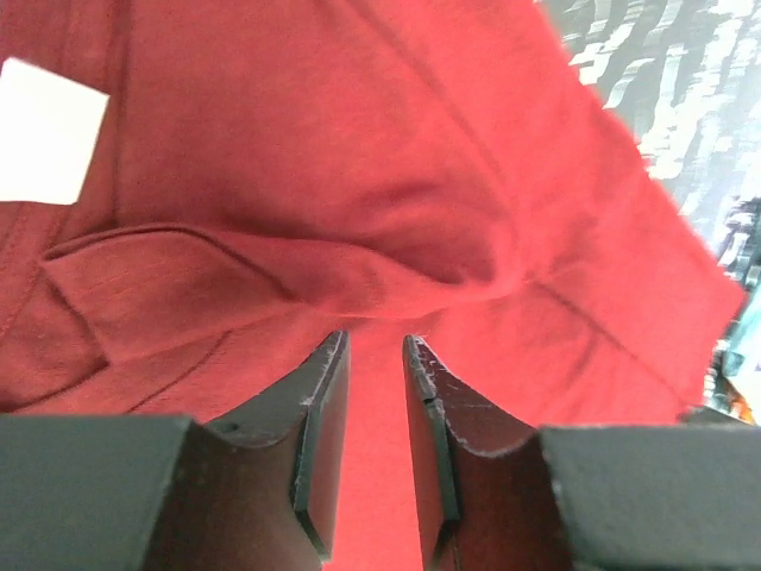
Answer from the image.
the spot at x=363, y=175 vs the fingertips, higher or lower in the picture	higher
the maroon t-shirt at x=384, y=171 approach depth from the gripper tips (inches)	3.1
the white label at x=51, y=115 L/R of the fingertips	left
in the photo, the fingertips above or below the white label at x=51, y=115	below
